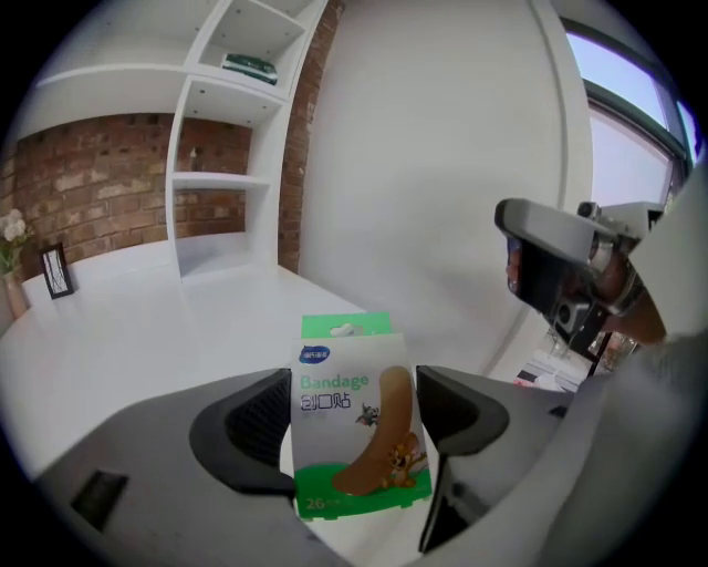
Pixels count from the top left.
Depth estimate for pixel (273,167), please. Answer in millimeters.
The depth is 405 millimeters.
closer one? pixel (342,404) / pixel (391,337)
Pixel (342,404) is closer to the camera.
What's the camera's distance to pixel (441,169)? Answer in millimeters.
About 442 millimeters.
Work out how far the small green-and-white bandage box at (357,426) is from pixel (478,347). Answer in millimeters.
Best guess: 620 millimeters.
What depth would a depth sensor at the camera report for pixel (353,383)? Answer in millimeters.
Estimated at 77 millimeters.
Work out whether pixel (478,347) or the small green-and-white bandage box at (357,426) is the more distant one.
It would be pixel (478,347).
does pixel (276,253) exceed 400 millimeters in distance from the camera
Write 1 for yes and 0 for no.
1
